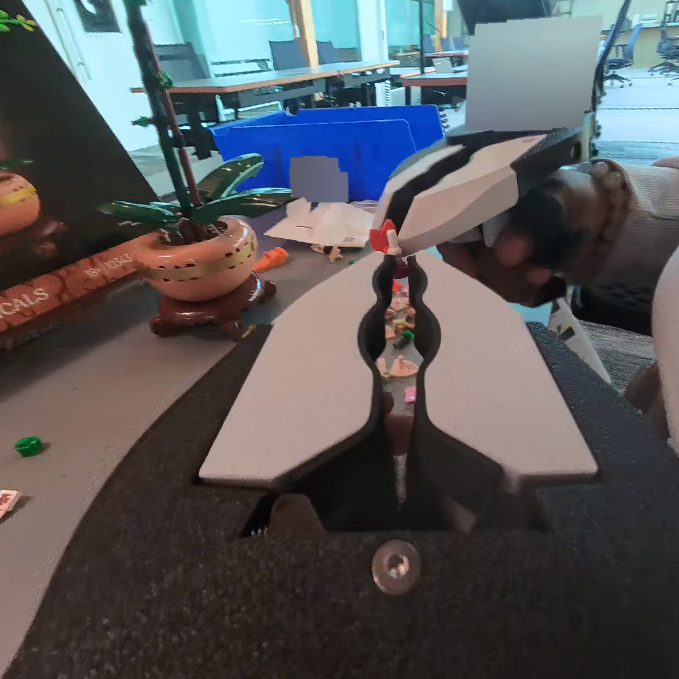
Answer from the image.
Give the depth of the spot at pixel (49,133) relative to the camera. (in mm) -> 332
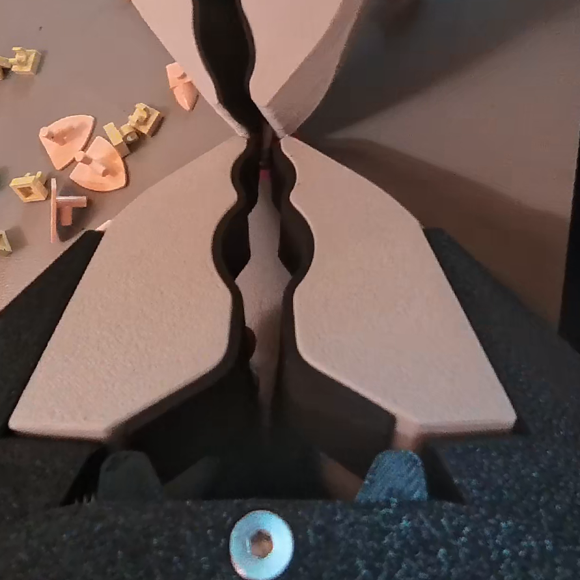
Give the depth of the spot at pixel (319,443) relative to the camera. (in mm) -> 80
